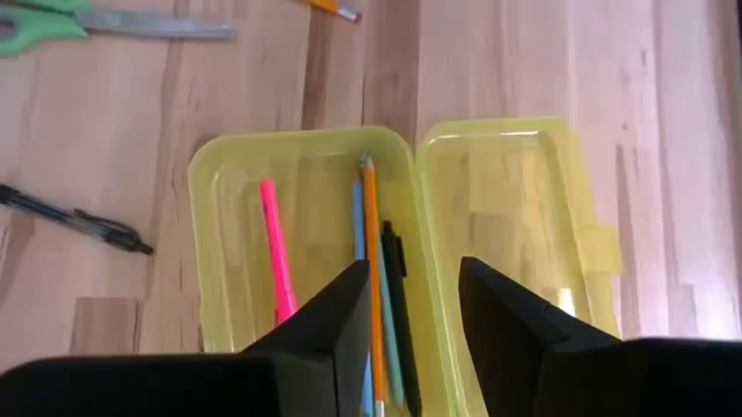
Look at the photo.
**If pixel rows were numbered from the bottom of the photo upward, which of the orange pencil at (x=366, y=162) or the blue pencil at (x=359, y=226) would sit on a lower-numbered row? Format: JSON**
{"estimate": "the blue pencil"}

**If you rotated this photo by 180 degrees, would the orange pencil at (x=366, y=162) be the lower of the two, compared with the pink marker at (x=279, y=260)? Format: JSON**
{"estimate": "yes"}

